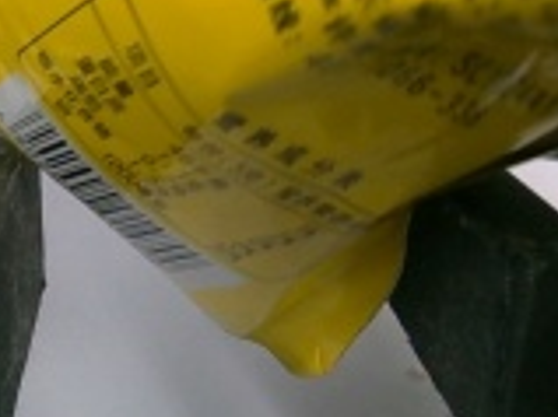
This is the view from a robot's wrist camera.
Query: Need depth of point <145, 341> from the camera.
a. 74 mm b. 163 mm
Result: b
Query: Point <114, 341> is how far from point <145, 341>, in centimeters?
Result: 0.7 cm
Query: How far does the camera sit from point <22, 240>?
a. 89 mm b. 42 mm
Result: a
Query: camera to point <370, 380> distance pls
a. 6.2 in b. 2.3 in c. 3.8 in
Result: a
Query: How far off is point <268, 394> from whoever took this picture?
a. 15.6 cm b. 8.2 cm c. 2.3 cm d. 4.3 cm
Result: a
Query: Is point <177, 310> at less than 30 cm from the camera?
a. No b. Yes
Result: b
